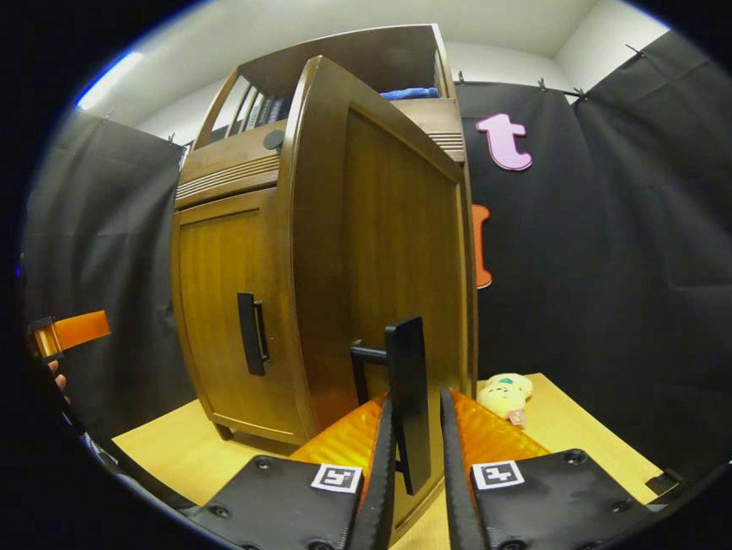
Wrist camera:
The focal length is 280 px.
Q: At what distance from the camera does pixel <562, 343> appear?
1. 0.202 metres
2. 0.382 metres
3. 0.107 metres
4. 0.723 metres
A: 4.
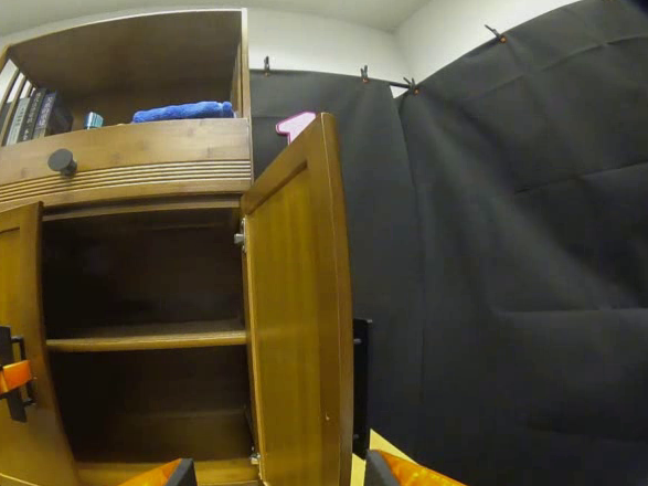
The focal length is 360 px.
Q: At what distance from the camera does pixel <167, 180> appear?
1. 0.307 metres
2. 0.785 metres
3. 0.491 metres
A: 3.
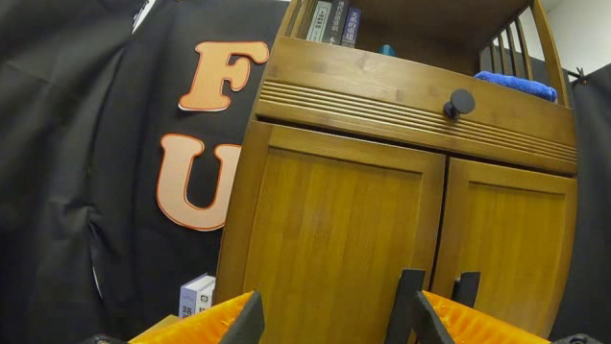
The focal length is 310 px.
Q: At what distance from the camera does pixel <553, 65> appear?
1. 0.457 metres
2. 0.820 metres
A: 1.
